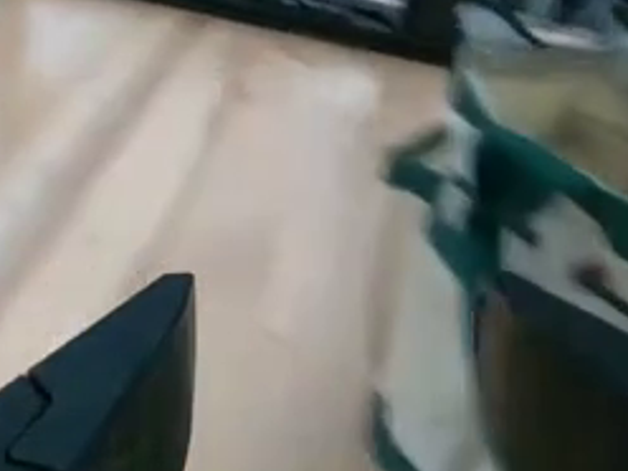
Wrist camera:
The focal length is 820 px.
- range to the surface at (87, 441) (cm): 6.4
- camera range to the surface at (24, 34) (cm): 55.4
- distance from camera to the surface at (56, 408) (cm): 6.8
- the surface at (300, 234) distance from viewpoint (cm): 41.1
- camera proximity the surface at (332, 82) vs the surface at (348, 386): surface at (348, 386)
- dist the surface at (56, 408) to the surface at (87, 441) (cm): 0.6
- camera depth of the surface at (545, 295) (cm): 10.0
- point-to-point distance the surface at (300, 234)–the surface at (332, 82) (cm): 21.9
